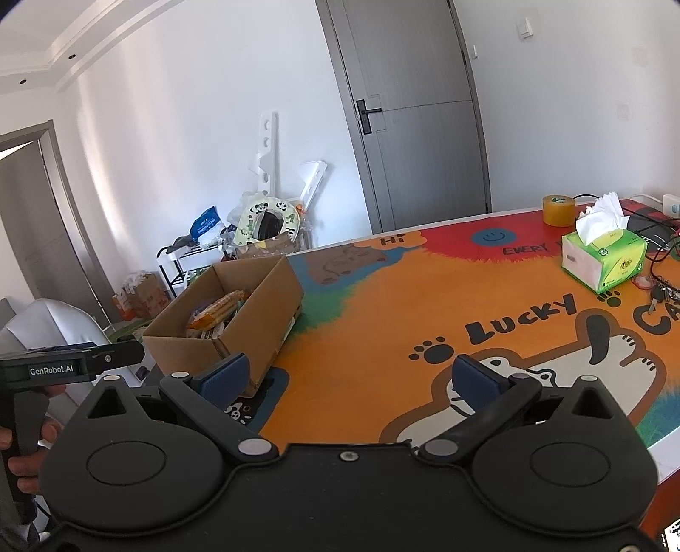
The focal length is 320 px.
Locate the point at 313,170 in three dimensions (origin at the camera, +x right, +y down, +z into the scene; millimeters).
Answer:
(-233, -707, 1951)

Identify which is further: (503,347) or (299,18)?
(299,18)

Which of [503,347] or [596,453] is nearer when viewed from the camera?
[596,453]

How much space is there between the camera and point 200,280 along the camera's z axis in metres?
0.494

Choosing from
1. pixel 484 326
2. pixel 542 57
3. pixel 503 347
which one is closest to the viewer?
pixel 503 347

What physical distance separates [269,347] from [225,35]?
2202mm

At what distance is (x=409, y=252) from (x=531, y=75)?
1.140 meters

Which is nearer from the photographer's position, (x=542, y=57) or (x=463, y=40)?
(x=542, y=57)

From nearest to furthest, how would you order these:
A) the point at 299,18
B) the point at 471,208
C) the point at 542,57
the point at 542,57 → the point at 299,18 → the point at 471,208

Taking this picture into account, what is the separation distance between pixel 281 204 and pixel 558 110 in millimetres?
1521

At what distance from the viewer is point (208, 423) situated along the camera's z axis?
0.207 feet

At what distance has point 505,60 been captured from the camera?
1.166m

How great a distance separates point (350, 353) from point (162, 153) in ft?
7.603

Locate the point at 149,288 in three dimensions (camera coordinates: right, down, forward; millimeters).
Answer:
(-1694, 69, 2320)

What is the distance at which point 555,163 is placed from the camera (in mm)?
1084

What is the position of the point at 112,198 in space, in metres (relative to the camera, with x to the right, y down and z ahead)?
(-2.013, -0.698, 2.094)

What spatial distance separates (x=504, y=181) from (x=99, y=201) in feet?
10.488

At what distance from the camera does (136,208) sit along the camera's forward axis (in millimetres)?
2149

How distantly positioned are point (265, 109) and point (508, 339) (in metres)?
2.024

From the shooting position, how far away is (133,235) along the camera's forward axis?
2.259 m

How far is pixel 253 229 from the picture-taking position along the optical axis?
73.49 inches

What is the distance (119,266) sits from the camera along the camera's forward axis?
2377mm

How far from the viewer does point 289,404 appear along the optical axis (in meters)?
0.351
